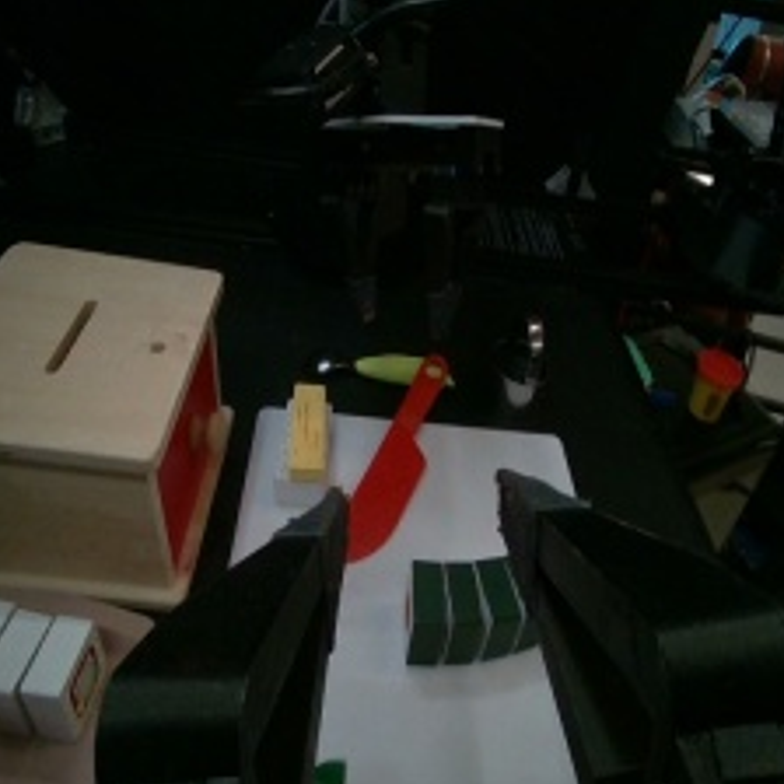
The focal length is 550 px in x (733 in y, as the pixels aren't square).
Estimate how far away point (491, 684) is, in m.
0.367
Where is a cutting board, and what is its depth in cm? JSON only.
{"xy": [453, 764], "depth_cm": 33.4}
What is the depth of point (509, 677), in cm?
37.1
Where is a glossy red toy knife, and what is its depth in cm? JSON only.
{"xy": [397, 470], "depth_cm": 45.8}
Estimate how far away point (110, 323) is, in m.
0.359
